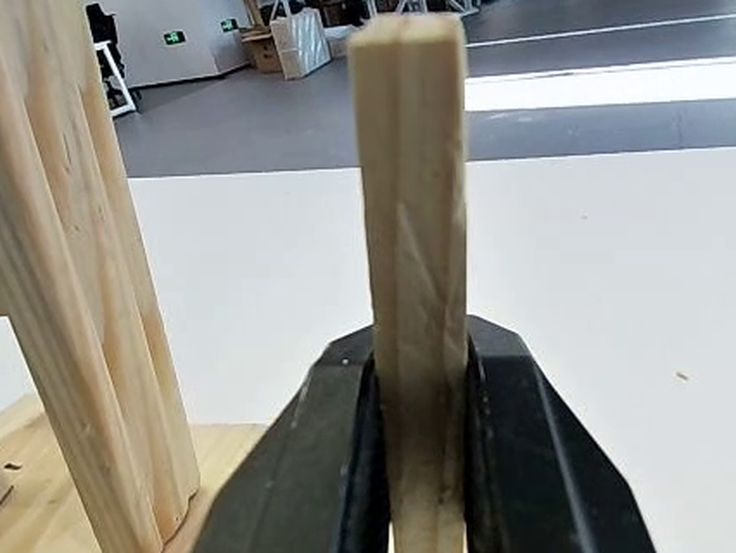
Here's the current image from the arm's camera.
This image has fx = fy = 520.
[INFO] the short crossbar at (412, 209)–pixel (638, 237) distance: 12.4 inches.
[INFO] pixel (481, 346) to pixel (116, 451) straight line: 5.1 inches.
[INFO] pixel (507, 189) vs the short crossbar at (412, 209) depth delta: 14.9 inches.
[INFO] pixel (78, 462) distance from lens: 6.4 inches.
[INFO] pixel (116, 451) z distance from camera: 6.3 inches.
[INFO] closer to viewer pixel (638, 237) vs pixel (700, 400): Pixel (700, 400).
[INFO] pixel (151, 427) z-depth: 6.8 inches.
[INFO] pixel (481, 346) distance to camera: 3.0 inches.
